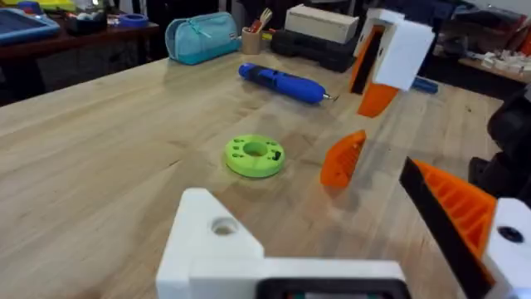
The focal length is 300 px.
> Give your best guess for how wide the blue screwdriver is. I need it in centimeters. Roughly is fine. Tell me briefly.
Approximately 5 cm.
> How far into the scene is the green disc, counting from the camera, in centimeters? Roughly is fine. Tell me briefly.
About 47 cm from the camera.
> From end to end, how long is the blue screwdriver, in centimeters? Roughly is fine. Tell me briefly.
around 22 cm
